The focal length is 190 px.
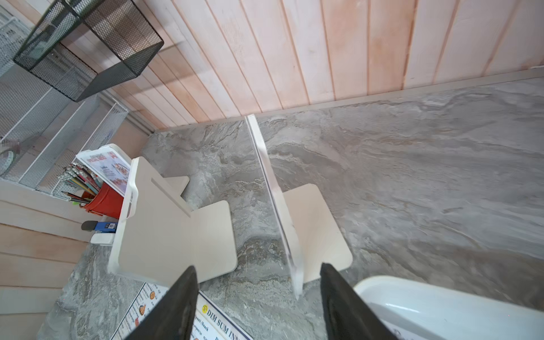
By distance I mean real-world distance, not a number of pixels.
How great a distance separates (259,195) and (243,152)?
137 mm

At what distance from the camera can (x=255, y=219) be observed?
15.94 inches

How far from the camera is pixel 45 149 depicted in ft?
1.657

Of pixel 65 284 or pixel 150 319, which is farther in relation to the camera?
pixel 65 284

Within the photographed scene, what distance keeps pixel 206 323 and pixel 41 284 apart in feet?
2.024

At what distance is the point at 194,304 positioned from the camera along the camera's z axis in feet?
0.297

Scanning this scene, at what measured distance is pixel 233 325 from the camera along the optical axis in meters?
0.326

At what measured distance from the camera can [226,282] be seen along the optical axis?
0.370m

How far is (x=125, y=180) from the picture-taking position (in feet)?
1.505

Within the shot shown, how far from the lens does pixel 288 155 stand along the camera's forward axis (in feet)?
1.451

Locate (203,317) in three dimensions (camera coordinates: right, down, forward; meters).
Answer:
(-0.107, 0.261, 0.356)

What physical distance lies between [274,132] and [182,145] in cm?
35.9

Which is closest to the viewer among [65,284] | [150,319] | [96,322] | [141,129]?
[150,319]

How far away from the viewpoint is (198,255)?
16.12 inches

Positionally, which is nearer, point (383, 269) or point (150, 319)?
point (150, 319)

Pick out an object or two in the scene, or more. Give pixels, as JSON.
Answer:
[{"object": "white plastic holder", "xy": [273, 200]}]

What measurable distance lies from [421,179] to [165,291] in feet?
1.765

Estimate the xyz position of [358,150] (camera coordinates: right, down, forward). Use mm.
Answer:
(191, -31, 371)
